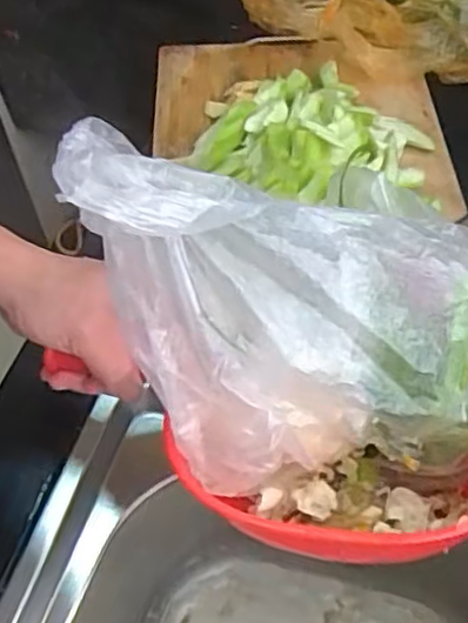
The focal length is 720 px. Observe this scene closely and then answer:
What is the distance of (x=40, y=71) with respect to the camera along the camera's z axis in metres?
1.123

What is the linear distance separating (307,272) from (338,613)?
0.441 metres

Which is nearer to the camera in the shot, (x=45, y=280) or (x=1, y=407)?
(x=45, y=280)

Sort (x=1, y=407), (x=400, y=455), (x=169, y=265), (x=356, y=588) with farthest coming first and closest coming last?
(x=356, y=588) > (x=1, y=407) > (x=400, y=455) > (x=169, y=265)

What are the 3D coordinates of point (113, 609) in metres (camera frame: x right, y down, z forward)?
(-0.101, 0.255, 0.672)

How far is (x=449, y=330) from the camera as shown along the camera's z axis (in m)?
0.363

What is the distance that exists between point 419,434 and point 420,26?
19.96 inches

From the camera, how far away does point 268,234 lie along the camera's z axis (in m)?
0.332

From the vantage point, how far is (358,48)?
71.9cm

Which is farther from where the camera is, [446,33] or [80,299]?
[446,33]

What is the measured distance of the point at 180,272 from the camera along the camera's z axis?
0.332 metres

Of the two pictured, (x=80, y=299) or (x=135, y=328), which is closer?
(x=135, y=328)

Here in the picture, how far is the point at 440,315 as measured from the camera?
0.362m

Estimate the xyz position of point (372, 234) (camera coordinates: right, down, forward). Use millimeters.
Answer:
(71, -40, 361)

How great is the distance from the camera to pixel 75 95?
114.8cm

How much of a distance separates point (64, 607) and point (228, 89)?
1.553 feet

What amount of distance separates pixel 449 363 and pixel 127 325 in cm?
16.3

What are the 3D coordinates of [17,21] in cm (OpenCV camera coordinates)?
(-31.7, -42.5, 104.2)

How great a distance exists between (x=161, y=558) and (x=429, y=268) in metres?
0.436

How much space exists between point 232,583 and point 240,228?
45.3 cm

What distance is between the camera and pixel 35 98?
117.7 cm

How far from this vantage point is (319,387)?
0.355m

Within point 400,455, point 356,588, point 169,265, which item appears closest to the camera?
point 169,265
